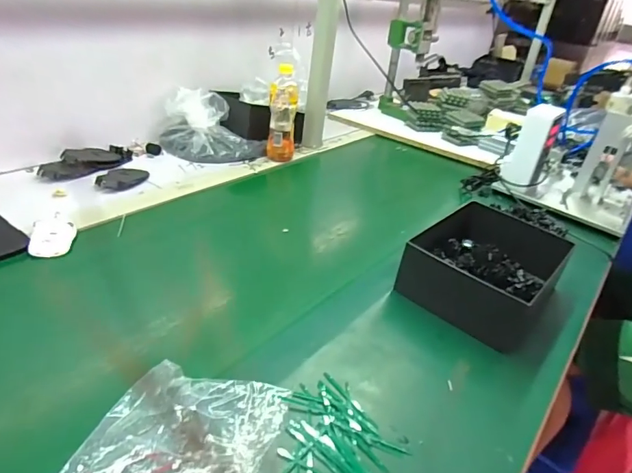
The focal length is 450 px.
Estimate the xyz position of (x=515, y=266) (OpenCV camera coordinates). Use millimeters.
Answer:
(324, 48, 733)

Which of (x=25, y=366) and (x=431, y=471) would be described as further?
(x=25, y=366)

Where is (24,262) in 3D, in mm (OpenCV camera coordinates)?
(-435, 39, 675)

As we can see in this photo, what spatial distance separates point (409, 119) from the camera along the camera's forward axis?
4.702 feet

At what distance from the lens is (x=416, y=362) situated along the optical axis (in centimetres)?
56.9

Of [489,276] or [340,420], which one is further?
[489,276]

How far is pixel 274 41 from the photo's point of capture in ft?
4.36

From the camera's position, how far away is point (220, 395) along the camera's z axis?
18.59 inches

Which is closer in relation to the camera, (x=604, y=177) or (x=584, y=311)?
(x=584, y=311)

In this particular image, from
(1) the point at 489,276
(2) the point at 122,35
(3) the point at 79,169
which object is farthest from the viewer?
(2) the point at 122,35

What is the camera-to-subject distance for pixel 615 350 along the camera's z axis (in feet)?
3.12

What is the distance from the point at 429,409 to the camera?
1.673ft

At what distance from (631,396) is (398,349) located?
0.68 m

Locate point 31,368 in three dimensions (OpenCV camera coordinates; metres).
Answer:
(-0.456, 0.213, 0.725)

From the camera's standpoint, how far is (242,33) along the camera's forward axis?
1.28 m

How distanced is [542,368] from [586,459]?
31.92 inches

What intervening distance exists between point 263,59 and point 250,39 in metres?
0.06

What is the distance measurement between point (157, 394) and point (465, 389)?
13.77 inches

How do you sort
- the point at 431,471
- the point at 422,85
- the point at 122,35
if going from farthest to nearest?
the point at 422,85 → the point at 122,35 → the point at 431,471

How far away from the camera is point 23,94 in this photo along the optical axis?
1143 millimetres

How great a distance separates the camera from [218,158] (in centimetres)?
105.3

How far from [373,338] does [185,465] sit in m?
0.28

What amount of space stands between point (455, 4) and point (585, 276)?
228.2cm
